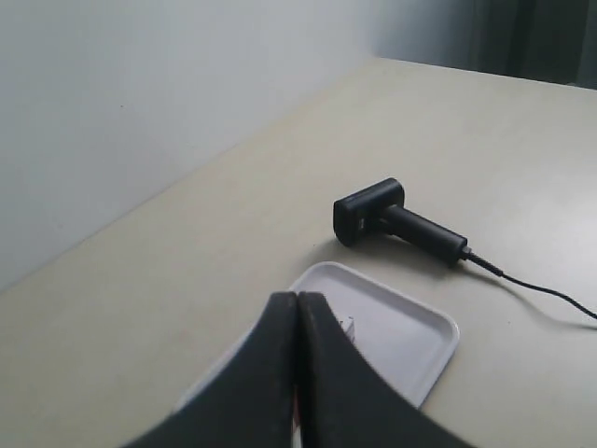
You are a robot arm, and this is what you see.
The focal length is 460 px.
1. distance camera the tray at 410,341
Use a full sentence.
The tray at 410,341 is at a depth of 486 millimetres.
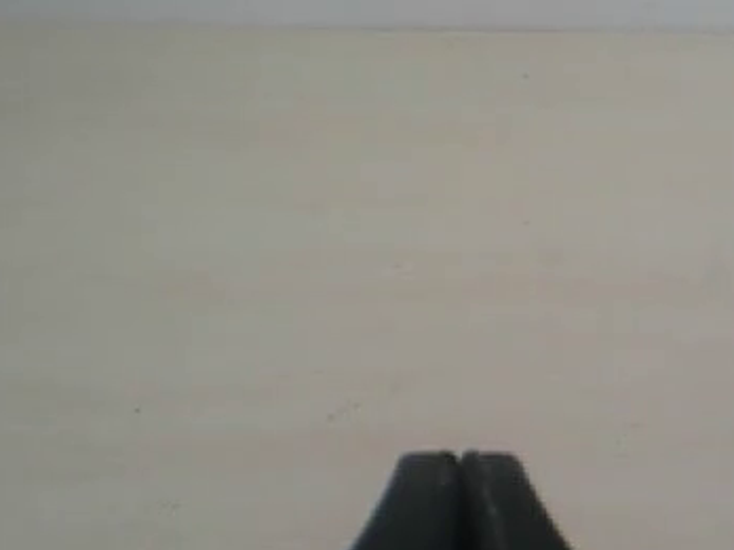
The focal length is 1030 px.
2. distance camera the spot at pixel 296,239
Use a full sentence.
The spot at pixel 296,239 is at a depth of 473 millimetres.
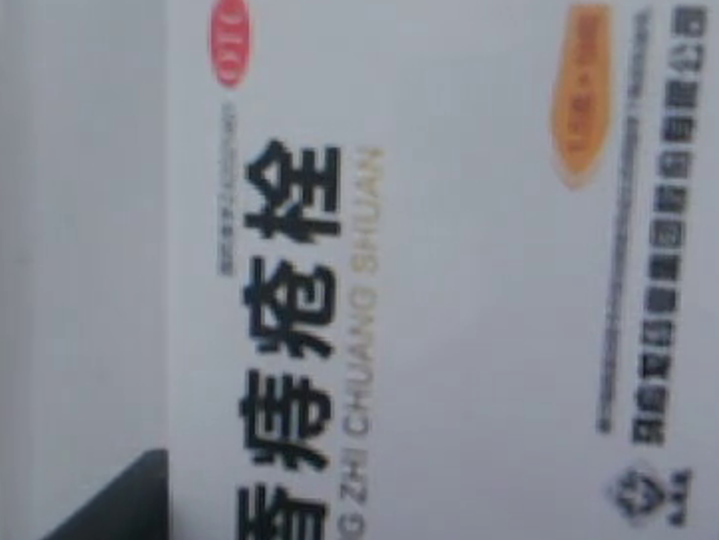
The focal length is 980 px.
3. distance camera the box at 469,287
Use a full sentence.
The box at 469,287 is at a depth of 93 millimetres.
